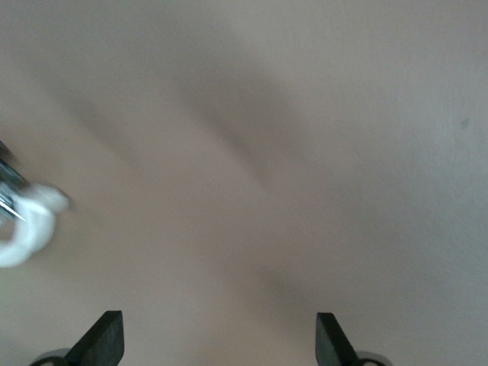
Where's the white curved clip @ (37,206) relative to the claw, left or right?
Left for the white curved clip @ (37,206).

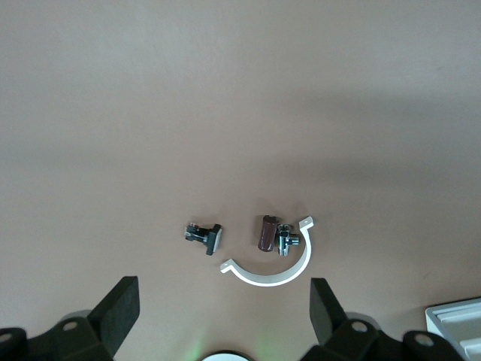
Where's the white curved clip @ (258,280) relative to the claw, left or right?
Right for the white curved clip @ (258,280).

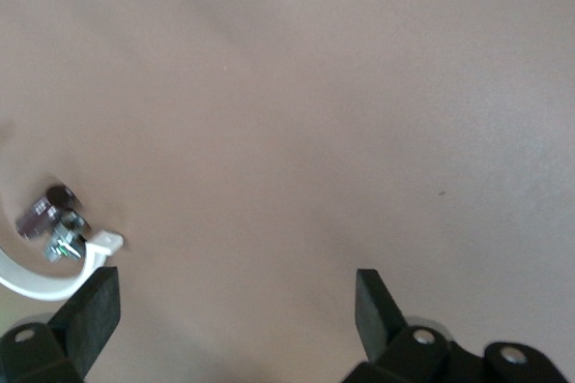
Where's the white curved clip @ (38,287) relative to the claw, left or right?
Left for the white curved clip @ (38,287).

